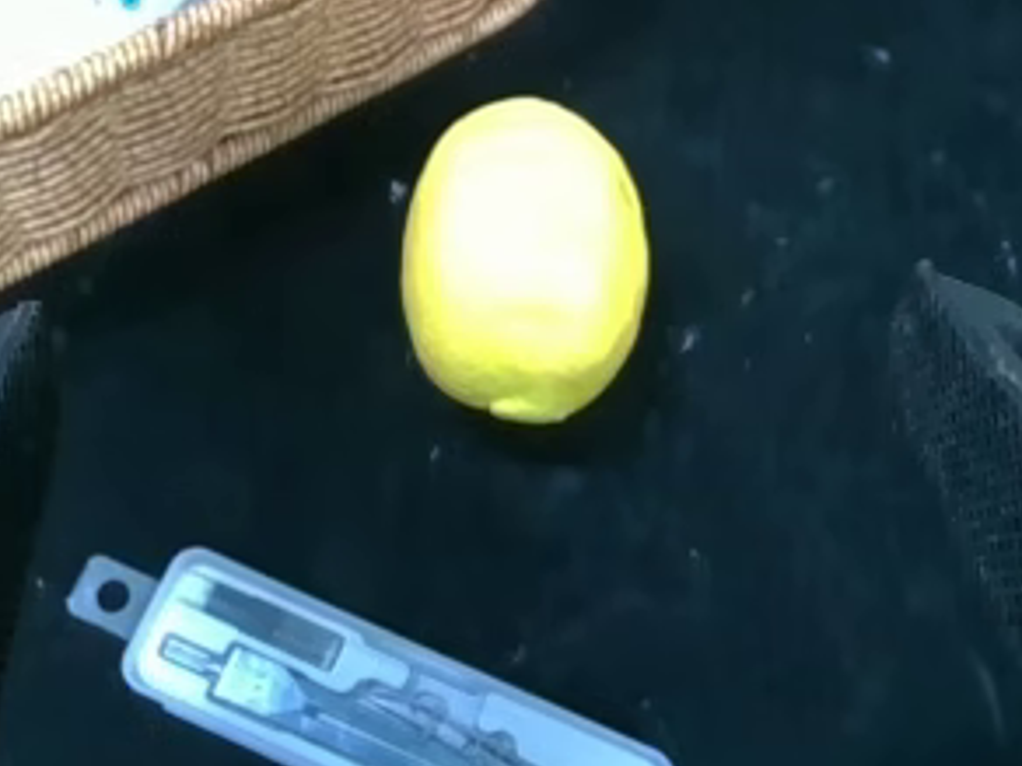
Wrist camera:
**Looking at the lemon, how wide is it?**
About 56 mm, judging by the image.

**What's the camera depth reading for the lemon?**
258 mm from the camera.

